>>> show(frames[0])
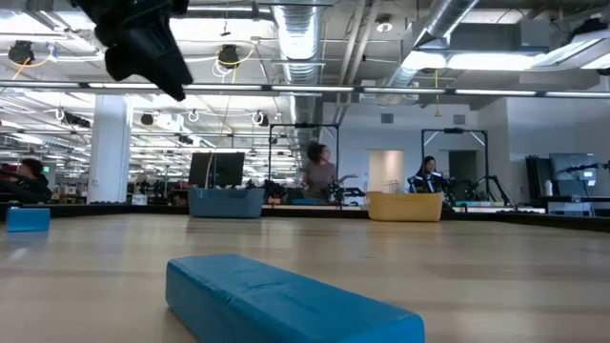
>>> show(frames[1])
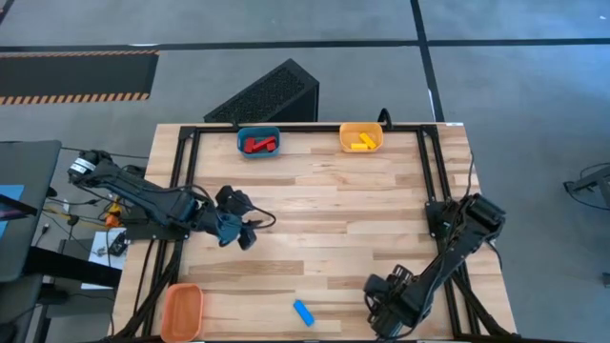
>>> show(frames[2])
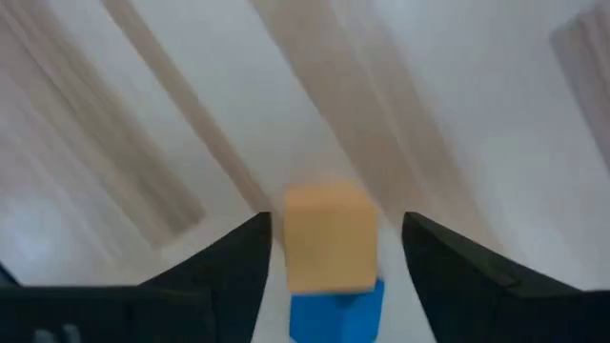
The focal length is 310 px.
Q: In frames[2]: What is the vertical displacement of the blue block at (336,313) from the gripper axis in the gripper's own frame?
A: down by 3.4 centimeters
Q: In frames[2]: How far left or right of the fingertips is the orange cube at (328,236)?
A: left by 0.4 centimeters
